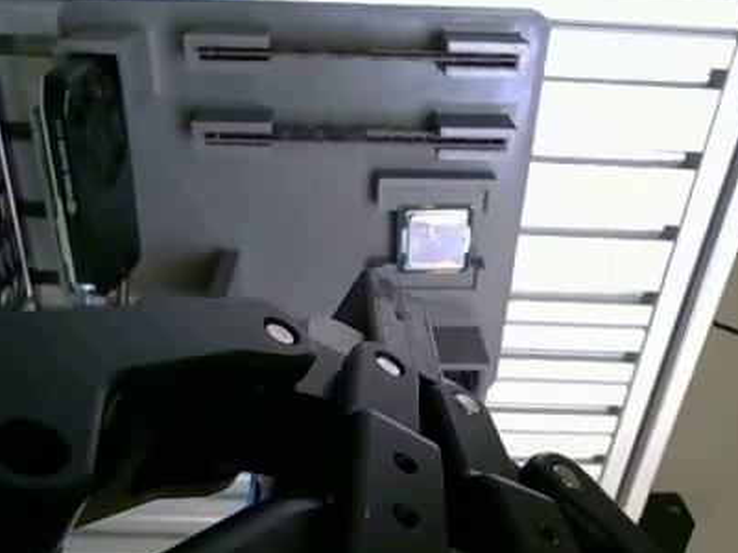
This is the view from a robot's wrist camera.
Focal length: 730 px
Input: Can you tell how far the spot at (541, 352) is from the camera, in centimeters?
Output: 42.5
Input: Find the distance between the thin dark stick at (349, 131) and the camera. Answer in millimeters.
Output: 347
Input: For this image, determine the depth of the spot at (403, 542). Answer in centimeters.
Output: 7.7
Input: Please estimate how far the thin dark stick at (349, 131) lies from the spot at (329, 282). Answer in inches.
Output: 3.2
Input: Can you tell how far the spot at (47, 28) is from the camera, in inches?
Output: 12.9
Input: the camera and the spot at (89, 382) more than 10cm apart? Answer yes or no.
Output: no
